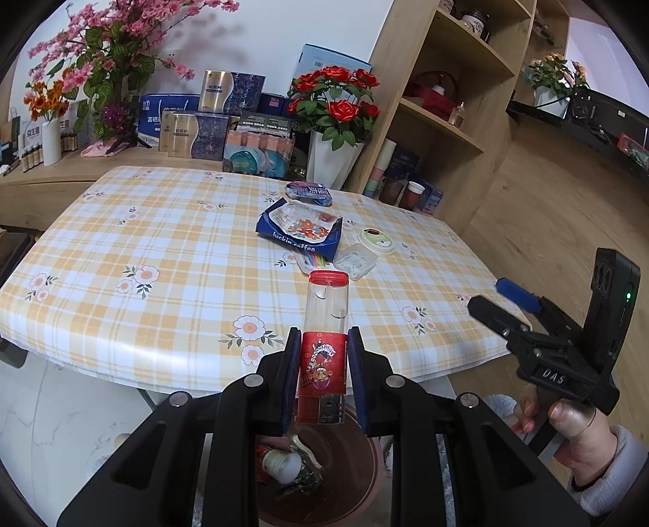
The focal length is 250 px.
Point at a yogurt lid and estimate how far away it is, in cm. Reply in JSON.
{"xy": [372, 238], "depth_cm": 53.6}
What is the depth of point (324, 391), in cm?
10.5
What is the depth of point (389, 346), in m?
0.337
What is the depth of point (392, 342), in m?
0.345
